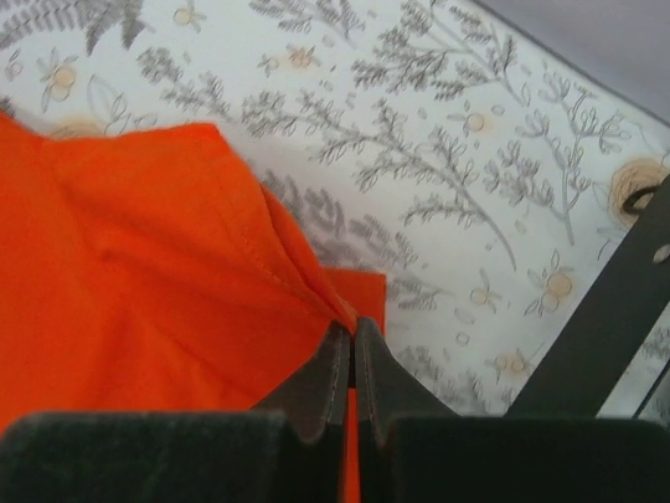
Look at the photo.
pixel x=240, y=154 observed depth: 250 mm
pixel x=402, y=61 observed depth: 252 mm
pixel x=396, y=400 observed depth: 83 mm
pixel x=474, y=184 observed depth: 247 mm
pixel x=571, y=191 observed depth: 246 mm
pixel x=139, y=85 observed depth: 253 mm
